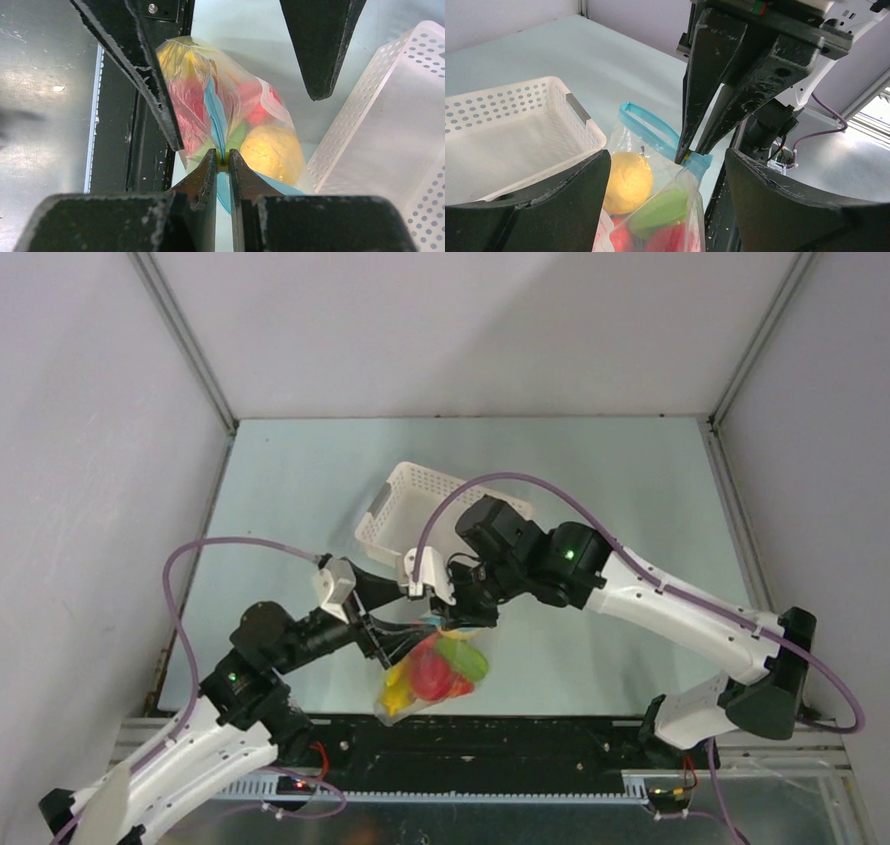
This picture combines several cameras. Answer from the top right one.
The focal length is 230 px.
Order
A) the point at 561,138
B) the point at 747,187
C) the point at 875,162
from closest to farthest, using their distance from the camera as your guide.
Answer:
the point at 747,187 → the point at 561,138 → the point at 875,162

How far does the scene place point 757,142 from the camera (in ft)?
1.762

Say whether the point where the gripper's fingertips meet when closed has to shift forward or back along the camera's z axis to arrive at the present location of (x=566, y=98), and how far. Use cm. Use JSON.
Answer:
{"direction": "forward", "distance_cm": 27.8}

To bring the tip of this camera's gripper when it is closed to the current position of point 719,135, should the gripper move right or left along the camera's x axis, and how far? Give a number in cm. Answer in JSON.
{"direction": "right", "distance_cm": 3.7}

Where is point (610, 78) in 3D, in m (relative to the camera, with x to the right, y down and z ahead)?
(-0.161, -0.133, 0.626)

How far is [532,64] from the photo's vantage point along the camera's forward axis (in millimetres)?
593

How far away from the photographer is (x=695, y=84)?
0.450ft

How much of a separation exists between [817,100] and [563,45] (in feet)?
2.288

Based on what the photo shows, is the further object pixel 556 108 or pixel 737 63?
pixel 556 108

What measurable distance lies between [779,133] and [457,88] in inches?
27.52

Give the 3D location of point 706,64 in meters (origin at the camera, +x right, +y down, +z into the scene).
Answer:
(0.020, -0.033, 0.122)

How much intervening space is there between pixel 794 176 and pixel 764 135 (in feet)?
0.395

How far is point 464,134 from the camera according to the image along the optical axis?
40.1 centimetres

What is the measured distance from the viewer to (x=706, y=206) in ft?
1.386

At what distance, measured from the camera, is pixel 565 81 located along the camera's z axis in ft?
1.882

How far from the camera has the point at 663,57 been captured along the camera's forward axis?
0.773m

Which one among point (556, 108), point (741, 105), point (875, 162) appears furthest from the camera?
point (875, 162)

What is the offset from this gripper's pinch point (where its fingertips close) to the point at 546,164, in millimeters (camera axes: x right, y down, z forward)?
(-218, 50, 254)

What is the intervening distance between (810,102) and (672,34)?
52.6 centimetres

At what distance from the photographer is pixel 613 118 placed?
52.2 centimetres

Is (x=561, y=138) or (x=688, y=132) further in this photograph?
(x=561, y=138)

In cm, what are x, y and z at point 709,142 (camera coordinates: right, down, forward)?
(3.0, 1.1, 16.4)

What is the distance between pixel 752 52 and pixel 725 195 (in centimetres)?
37.5

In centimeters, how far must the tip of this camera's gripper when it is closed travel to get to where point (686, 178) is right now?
4.5

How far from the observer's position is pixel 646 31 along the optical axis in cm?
85.7

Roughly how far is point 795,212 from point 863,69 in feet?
2.593

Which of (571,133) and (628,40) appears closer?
(571,133)
